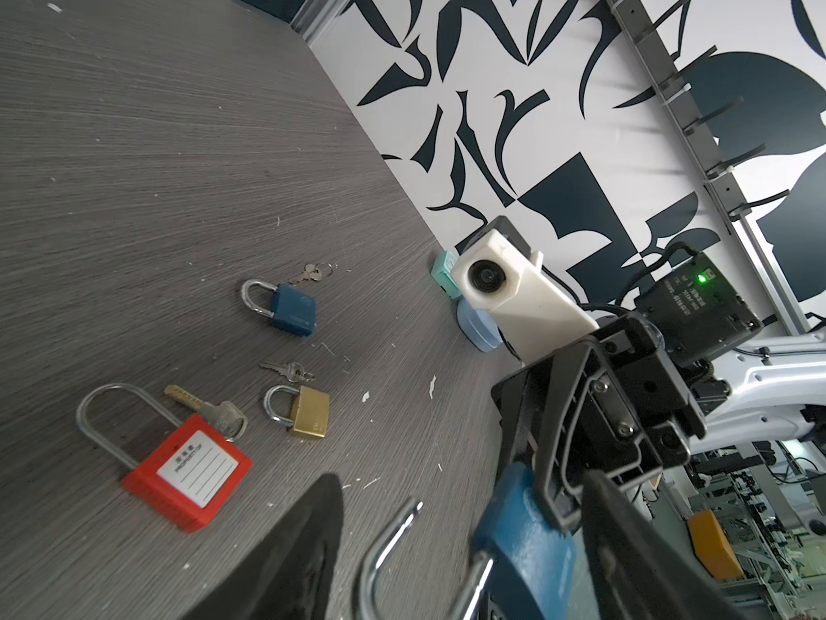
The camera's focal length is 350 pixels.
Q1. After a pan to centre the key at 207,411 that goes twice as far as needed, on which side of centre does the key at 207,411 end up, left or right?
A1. right

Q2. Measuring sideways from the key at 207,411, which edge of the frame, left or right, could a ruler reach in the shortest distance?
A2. left

